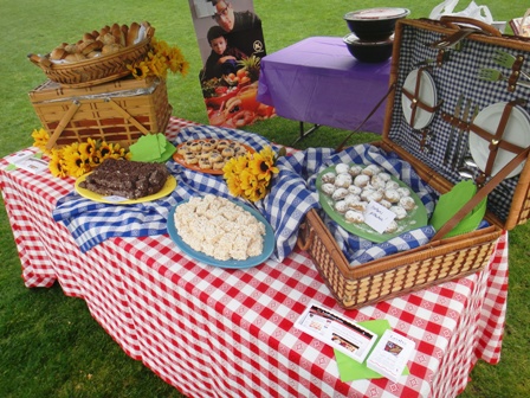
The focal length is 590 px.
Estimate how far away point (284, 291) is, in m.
1.46
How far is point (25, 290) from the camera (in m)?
2.42
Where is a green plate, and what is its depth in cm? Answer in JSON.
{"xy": [366, 229], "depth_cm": 146.1}
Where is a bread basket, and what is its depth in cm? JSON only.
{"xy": [95, 65], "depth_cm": 183.7}
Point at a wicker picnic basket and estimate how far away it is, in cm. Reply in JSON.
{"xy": [102, 110], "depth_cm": 195.6}
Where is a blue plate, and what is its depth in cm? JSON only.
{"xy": [227, 262], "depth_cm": 149.8}
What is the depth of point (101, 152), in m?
1.95
